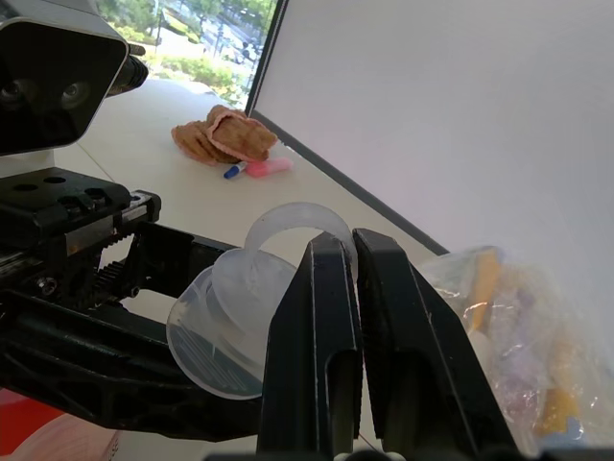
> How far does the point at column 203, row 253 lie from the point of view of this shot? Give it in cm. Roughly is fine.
approx. 15 centimeters
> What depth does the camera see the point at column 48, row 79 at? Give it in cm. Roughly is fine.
approx. 10 centimeters
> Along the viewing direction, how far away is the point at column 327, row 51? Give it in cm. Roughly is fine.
approx. 77 centimeters
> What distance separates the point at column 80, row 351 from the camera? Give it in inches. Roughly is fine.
approx. 3 inches
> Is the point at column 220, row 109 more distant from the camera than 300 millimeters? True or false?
true
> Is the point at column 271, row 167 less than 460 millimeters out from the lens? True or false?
false
